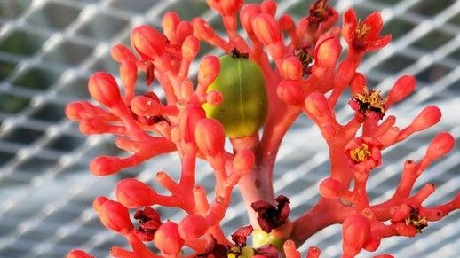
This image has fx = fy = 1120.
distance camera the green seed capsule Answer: 181 mm
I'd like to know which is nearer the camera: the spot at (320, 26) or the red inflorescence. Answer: the red inflorescence
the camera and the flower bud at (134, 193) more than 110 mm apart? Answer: yes
